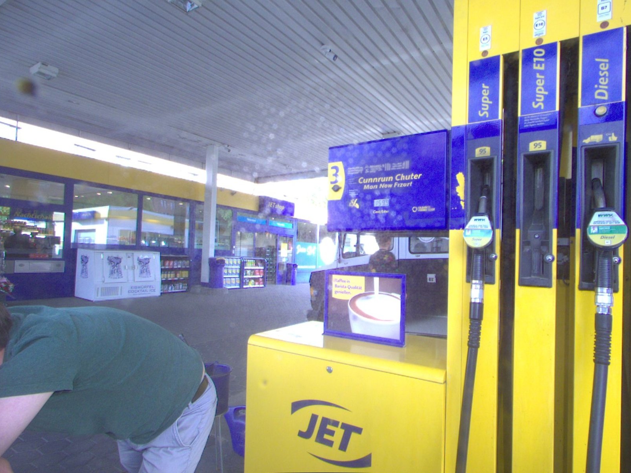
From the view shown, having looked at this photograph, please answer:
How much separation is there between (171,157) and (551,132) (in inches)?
567

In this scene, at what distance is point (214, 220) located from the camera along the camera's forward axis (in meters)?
12.5

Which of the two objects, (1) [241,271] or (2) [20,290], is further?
(1) [241,271]

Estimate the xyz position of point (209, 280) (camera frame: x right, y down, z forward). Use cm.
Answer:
(-337, 134, 1237)

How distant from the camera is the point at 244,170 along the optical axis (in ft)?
53.3

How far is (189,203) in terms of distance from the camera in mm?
12994

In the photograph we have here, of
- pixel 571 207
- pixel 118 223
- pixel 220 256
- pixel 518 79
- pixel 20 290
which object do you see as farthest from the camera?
pixel 118 223

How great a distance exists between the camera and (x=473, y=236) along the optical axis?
118 centimetres

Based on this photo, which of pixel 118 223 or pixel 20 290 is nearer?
pixel 20 290

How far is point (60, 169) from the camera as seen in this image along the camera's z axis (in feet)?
31.4

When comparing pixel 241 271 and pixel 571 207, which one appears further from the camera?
pixel 241 271

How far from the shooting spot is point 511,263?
123cm

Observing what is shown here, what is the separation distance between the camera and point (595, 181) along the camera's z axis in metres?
1.23

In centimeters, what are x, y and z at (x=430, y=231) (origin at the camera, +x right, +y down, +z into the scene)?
(42, -2, 142)

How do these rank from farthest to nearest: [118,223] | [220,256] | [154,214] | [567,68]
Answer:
[154,214] > [118,223] > [220,256] > [567,68]

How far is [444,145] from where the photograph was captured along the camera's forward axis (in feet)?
4.08

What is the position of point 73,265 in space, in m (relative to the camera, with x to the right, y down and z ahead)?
(-6.14, 0.71, 9.91)

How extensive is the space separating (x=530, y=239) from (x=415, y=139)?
0.50 metres

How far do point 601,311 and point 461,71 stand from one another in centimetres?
426

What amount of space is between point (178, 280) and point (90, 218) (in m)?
3.04

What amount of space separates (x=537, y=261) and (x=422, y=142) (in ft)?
1.92

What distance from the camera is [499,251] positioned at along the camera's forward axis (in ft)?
4.15

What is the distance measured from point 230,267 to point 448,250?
13124 mm
